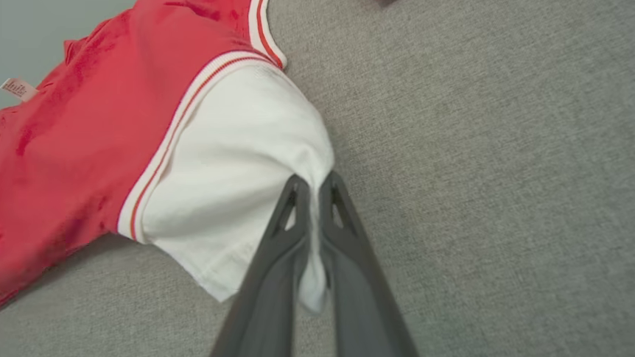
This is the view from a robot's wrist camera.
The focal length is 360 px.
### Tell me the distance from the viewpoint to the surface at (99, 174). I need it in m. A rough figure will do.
0.22 m

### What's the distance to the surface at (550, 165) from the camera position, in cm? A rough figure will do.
13 cm

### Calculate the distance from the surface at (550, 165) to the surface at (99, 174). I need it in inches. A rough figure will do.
9 in

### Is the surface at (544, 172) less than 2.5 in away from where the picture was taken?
no

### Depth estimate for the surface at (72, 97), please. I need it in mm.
302 mm

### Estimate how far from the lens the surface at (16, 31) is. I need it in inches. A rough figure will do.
25 in

